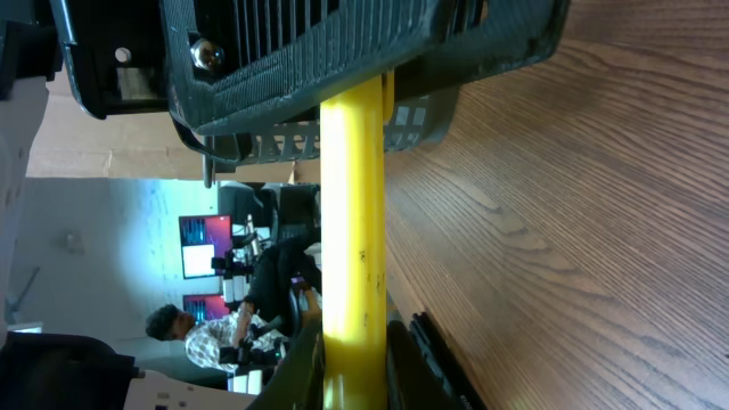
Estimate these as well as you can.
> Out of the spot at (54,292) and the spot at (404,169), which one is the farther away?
spot at (54,292)
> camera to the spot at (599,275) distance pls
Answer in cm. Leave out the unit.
28.0
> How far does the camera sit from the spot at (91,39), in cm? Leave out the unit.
9.2
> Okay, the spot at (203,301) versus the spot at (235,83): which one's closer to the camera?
spot at (235,83)
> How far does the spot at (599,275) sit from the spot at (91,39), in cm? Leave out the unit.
32.7
